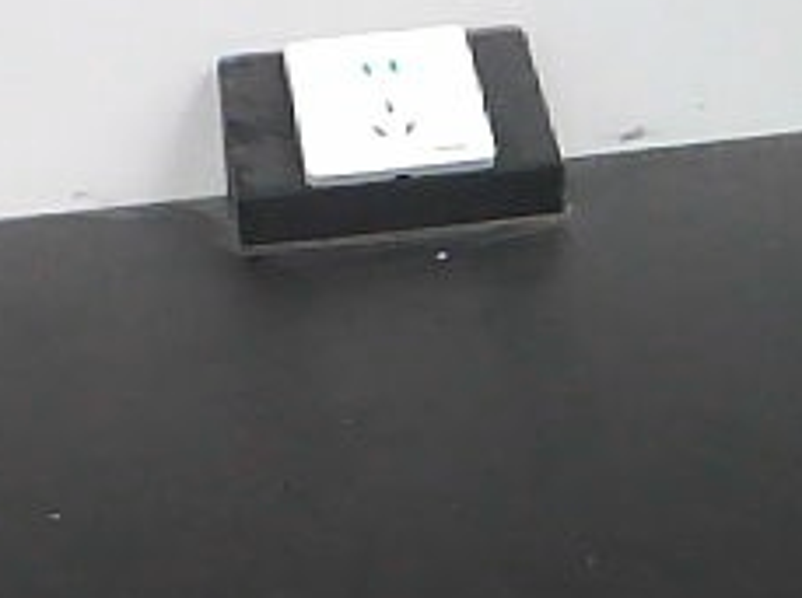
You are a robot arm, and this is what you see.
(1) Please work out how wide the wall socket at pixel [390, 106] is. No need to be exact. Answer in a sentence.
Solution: For the wall socket at pixel [390, 106], the width is 9 cm.
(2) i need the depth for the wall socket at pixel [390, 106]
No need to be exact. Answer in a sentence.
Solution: The wall socket at pixel [390, 106] lies at roughly 80 cm from the camera.
